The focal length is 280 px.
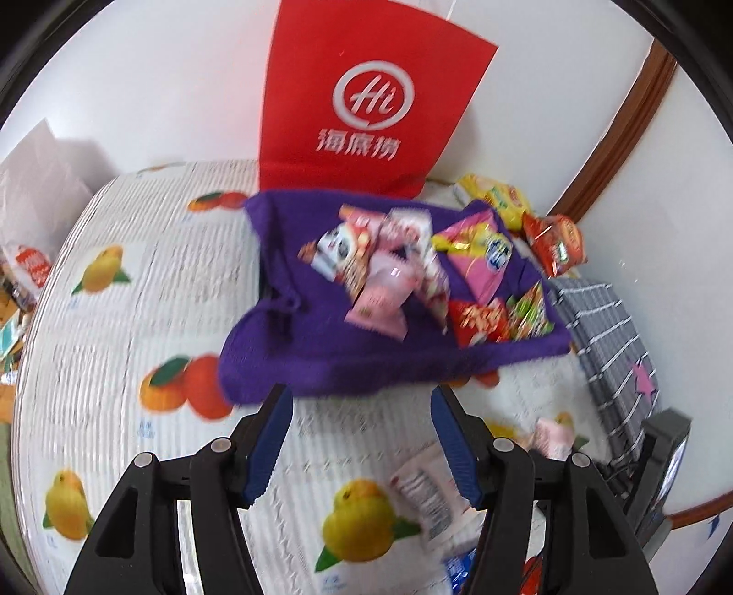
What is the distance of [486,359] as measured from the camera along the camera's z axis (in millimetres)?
234

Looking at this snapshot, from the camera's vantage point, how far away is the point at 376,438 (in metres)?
0.20

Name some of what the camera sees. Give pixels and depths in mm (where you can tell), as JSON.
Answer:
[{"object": "fruit-print tablecloth", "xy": [114, 347]}, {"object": "purple cloth bin", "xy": [293, 362], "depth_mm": 180}, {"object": "red paper bag", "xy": [361, 100], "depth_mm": 229}]

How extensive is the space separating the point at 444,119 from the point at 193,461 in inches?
14.54

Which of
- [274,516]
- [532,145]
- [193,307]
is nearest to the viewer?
[274,516]

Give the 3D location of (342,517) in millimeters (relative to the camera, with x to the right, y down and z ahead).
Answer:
(-12, 139, 160)

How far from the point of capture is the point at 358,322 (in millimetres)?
243

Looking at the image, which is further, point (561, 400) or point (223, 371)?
point (561, 400)

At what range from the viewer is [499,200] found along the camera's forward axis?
1.269 feet

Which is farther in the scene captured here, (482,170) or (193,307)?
(482,170)

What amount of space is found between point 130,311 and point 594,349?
21.46 inches

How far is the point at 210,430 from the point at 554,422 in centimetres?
33.1

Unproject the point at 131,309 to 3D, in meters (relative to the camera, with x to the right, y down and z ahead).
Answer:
(-0.211, -0.008, 0.197)

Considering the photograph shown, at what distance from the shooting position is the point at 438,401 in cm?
10.4

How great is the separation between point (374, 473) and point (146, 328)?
0.22 meters

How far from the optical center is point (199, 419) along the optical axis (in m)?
0.17

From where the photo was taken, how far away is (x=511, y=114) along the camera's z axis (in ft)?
1.15

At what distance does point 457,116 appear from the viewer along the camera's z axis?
0.26m
